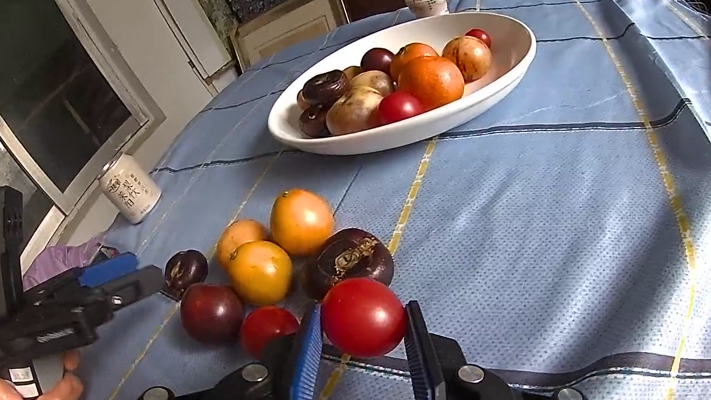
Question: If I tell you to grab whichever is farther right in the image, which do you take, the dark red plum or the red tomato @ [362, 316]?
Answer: The red tomato

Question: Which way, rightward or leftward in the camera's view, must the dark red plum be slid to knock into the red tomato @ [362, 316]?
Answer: Rightward

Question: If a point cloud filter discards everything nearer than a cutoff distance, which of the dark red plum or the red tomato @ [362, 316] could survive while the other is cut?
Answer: The dark red plum

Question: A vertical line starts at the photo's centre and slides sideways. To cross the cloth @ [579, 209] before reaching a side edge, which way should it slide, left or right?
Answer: Right

